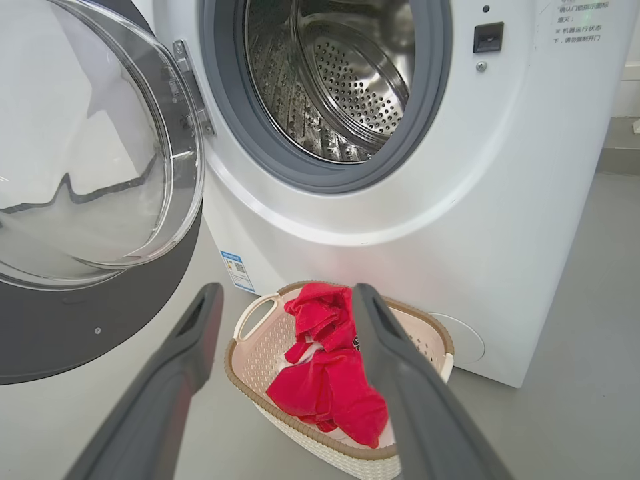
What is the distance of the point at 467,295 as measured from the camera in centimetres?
45.4

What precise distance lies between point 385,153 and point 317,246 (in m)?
0.194

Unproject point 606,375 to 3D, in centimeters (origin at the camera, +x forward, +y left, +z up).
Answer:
(53.1, -44.2, -20.9)

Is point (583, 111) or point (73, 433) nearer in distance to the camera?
point (583, 111)

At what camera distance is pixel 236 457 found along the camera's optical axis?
48.7 centimetres

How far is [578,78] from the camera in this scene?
28.6 cm

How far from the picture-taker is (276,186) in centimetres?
55.7

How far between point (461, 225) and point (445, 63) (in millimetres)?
170

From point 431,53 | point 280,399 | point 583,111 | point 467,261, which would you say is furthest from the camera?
point 280,399

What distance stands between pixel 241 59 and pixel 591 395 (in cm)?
74.5

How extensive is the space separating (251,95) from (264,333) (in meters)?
0.407

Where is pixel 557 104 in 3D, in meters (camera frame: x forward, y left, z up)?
(0.301, -0.196, 0.112)

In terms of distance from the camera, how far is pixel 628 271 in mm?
700

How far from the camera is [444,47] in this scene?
0.339 m

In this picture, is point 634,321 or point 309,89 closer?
point 634,321

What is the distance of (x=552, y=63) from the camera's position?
28.9 centimetres

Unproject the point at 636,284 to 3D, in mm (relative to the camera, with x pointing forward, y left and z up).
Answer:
(669, -598, -85)

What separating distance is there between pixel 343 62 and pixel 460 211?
0.535 meters

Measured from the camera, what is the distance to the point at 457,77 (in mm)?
345

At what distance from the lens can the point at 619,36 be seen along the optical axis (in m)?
0.261

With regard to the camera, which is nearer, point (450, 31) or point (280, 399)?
point (450, 31)

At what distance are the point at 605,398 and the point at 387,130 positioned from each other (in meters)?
0.646

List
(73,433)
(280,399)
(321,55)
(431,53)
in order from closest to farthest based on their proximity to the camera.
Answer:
(431,53) → (280,399) → (73,433) → (321,55)
